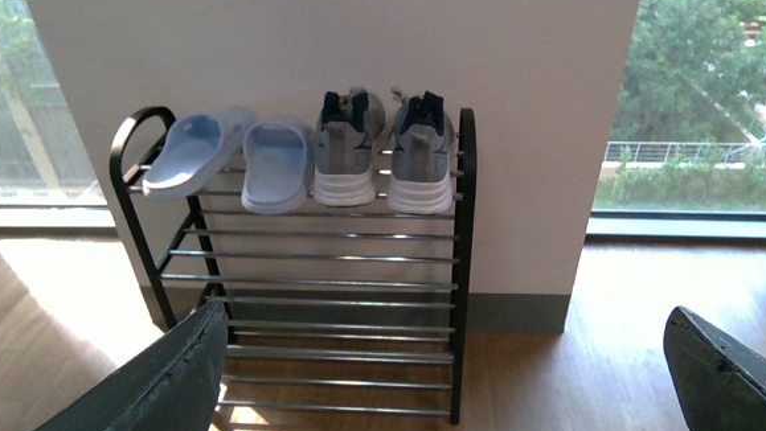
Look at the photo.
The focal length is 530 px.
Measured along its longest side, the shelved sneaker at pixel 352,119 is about 157mm.
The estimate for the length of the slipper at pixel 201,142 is 172mm.
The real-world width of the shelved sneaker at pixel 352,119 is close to 73mm.
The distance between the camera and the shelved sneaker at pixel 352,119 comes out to 675mm.
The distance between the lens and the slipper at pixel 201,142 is 712mm.
